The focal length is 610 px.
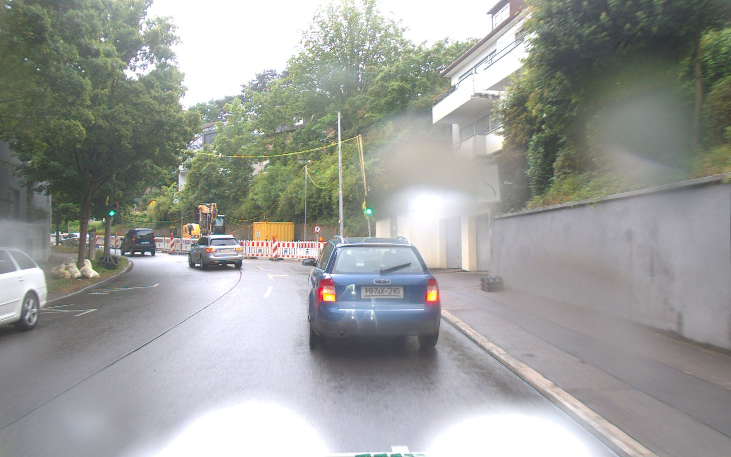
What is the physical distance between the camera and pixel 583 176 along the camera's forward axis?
12368 mm

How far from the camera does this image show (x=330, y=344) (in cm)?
837

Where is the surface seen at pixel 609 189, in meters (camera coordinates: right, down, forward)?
(4.10, -0.58, 10.62)

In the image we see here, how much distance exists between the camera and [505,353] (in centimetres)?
744

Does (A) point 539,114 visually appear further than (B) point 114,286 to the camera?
No

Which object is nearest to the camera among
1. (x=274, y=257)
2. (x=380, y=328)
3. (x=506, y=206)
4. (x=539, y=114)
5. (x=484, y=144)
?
(x=380, y=328)

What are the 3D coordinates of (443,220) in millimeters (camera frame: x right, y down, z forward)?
(3110, -180, 26402)

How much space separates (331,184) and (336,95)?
42.3 ft

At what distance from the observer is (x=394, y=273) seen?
7.24m

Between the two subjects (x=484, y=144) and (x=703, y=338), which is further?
(x=484, y=144)

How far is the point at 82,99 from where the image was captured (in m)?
13.9

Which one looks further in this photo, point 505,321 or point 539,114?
point 539,114

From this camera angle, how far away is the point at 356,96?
45568mm

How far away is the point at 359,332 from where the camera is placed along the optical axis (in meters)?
6.99

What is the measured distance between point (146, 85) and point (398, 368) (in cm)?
1716

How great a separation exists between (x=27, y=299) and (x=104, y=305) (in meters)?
4.13

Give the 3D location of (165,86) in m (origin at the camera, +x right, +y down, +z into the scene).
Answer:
(-7.52, -4.80, 22.37)

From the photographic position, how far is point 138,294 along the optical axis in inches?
678

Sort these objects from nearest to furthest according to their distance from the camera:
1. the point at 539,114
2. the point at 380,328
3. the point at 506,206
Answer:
the point at 380,328, the point at 539,114, the point at 506,206

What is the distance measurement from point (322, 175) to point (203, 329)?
3259 cm

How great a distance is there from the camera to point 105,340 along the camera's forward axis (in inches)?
358

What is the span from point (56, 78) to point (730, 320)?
13.4 meters

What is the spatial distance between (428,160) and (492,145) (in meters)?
12.5
